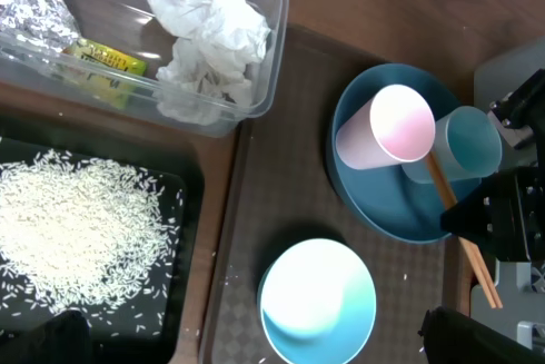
In the camera image, if the gripper moves a little to the right, is it moving away from or toward the cup at column 386, row 135?

toward

In the camera's view, would moving the gripper a little to the left bring it sideways nearer to the cup at column 386, row 135?

no

